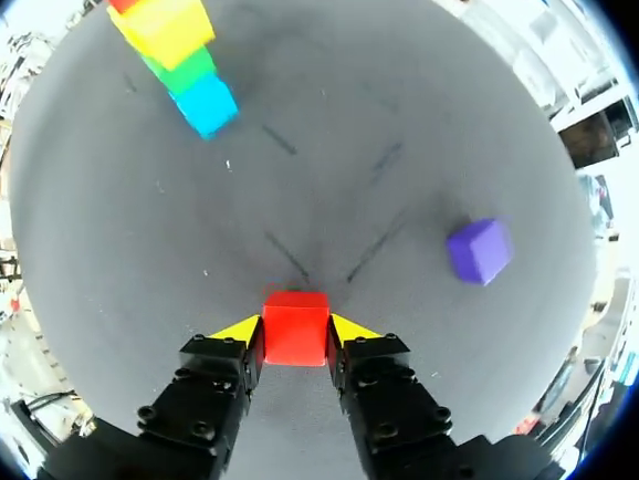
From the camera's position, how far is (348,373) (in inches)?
2.78

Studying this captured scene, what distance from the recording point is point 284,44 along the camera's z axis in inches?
5.35

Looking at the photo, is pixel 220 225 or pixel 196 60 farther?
pixel 220 225

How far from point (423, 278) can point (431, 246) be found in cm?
2.1

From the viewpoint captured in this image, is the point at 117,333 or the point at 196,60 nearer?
the point at 196,60

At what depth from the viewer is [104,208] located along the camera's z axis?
0.127m

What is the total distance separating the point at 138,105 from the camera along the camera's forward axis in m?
0.129

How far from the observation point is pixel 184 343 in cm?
13.0

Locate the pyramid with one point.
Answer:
[176, 48]

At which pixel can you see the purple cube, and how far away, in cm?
(479, 251), 11.0 cm

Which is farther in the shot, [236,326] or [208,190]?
[208,190]

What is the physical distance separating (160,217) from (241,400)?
0.127m

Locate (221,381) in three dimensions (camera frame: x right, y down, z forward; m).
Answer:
(-0.031, 0.047, 0.062)

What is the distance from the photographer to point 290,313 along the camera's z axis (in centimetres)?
9.8

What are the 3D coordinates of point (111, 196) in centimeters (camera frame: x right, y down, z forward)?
(-16.4, -3.4, 12.8)

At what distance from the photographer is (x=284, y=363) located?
0.323 feet

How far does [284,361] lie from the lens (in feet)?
0.322

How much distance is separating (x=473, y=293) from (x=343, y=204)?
117 millimetres

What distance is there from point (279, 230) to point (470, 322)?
153mm
